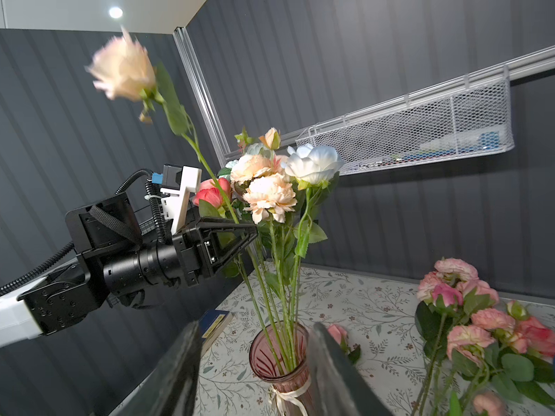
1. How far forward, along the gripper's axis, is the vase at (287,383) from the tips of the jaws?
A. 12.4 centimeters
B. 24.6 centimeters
A
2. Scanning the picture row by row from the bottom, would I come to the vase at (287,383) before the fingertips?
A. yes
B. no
A
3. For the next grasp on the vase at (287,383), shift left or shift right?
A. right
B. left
A
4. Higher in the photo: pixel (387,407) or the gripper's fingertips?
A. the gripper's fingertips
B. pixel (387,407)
A
